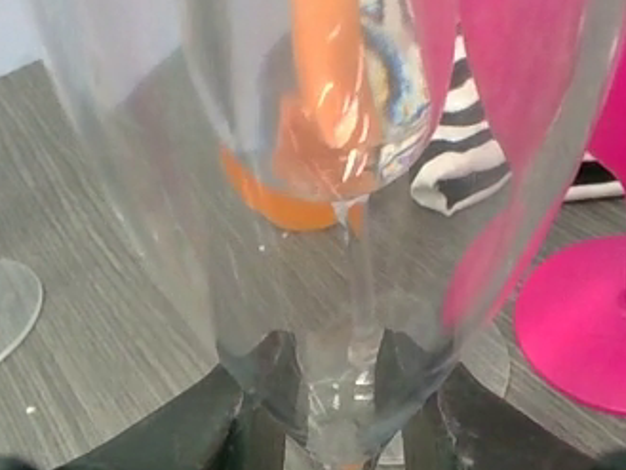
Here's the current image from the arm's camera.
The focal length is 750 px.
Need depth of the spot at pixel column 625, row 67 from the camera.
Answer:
139 mm.
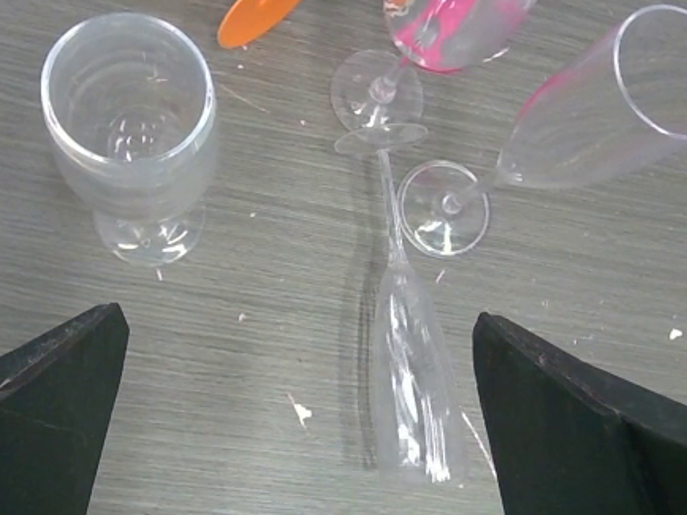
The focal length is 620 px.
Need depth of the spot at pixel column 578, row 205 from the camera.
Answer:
458 mm.
